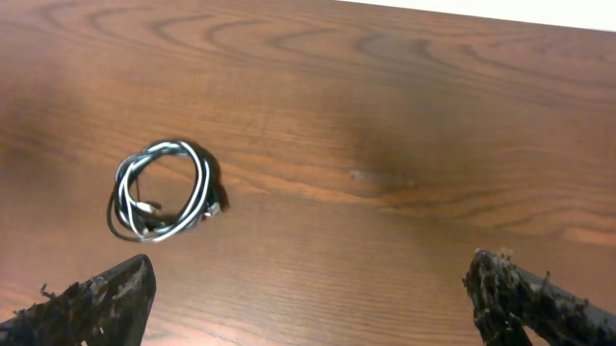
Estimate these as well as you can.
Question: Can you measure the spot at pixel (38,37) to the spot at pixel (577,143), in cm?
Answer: 83.0 centimeters

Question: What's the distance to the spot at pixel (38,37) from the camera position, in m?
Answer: 0.504 meters

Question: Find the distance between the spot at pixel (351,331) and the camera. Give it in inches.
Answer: 13.7 inches

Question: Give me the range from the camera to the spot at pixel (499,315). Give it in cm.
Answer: 8.1 centimeters

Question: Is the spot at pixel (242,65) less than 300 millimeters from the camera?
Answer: no

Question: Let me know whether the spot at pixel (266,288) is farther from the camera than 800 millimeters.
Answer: no

